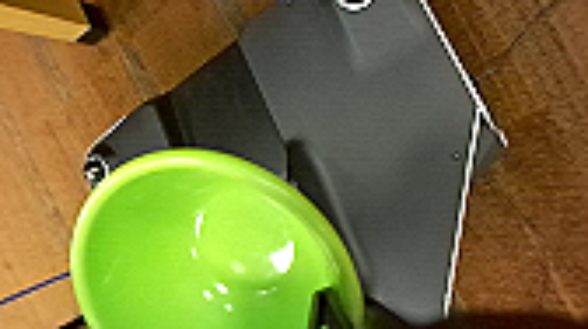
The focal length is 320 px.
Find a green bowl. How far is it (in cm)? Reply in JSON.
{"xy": [211, 239], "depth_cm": 15.7}
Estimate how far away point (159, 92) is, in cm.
85.5
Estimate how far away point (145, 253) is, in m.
0.14
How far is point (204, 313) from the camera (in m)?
0.15
